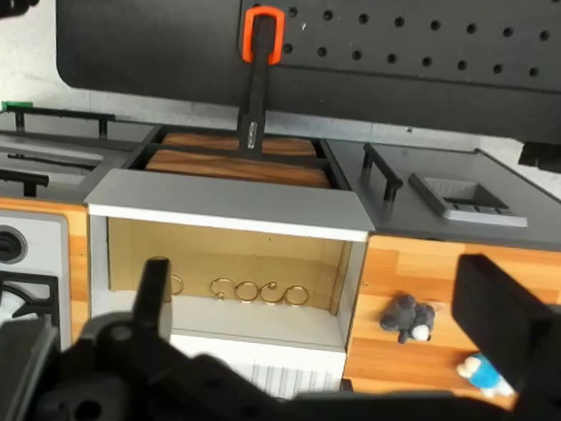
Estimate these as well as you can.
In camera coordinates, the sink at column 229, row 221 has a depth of 0.62 meters.
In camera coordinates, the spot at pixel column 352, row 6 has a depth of 0.38 meters.
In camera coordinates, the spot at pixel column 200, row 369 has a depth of 0.09 meters.
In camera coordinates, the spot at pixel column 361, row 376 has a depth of 0.67 meters.
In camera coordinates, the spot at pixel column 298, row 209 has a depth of 0.68 meters.
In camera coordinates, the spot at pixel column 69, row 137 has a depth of 0.94 meters.
